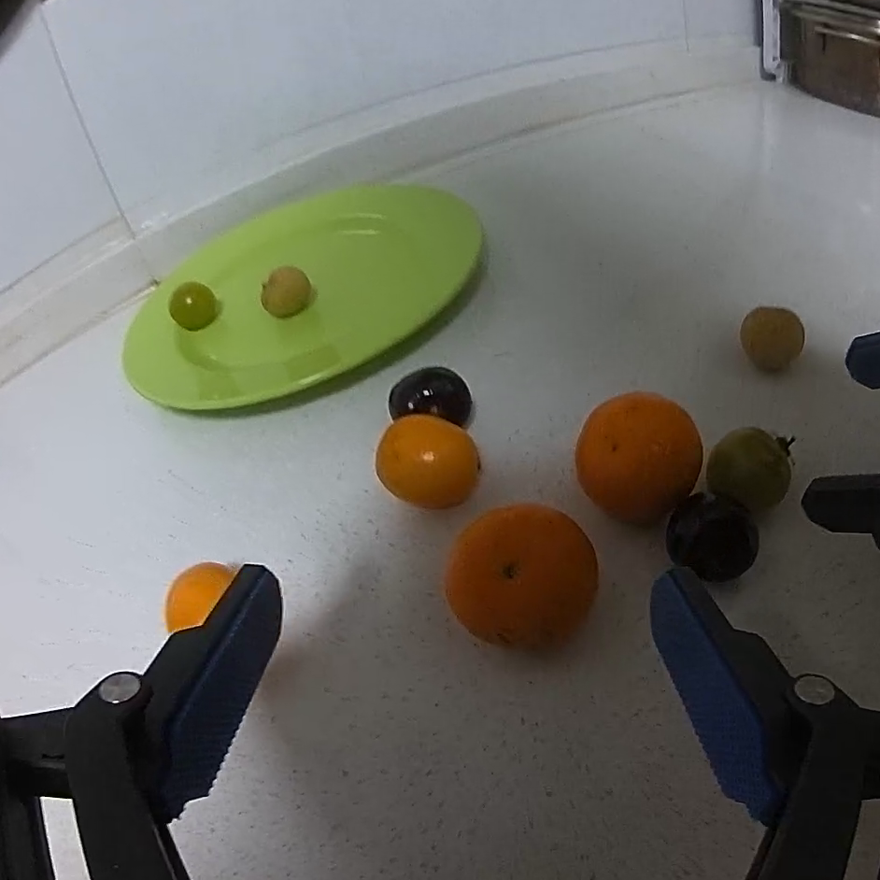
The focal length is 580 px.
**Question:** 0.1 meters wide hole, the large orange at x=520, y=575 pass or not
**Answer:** yep

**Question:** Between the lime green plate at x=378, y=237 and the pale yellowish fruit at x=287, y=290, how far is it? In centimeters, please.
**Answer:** 8.3 centimeters

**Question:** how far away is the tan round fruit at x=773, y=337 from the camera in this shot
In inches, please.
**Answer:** 8.0 inches

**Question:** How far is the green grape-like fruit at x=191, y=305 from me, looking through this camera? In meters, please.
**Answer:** 0.304 meters

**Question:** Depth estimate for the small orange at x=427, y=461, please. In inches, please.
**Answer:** 7.3 inches

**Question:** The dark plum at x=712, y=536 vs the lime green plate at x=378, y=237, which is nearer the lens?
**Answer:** the dark plum

